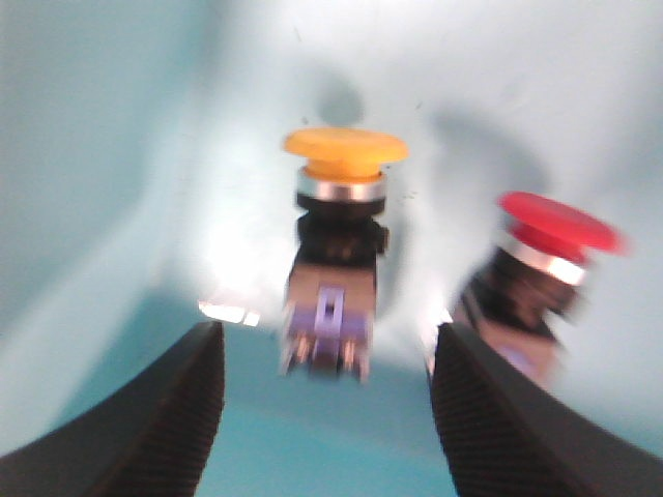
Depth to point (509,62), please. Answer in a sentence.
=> The scene depth at point (509,62) is 18.5 centimeters.
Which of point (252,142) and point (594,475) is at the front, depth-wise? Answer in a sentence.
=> Between point (252,142) and point (594,475), the one closer to the camera is point (594,475).
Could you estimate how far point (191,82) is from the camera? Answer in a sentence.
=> Along the camera's viewing axis, point (191,82) is 18.8 centimeters out.
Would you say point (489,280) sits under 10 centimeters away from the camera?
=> No.
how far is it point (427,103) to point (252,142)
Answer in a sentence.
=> From point (427,103) to point (252,142) it is 6.8 centimeters.
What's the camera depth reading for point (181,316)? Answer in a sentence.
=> Point (181,316) sits 21.6 centimeters from the camera.
